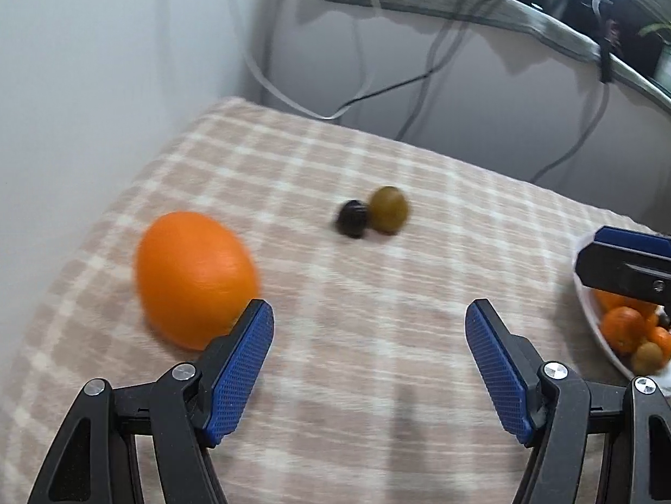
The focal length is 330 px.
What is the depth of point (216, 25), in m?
0.284
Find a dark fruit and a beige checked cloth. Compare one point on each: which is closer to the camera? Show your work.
Dark fruit: pixel (353, 212), depth ~ 24.0 cm
Beige checked cloth: pixel (371, 445), depth ~ 14.1 cm
Compare the depths: 14.1 < 24.0
Answer: beige checked cloth
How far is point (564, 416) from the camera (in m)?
0.057
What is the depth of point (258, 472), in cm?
11.7
